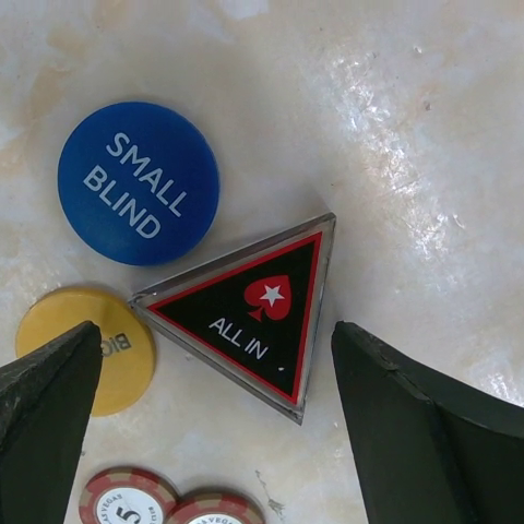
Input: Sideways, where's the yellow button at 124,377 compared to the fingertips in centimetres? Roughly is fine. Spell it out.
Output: Left by three centimetres.
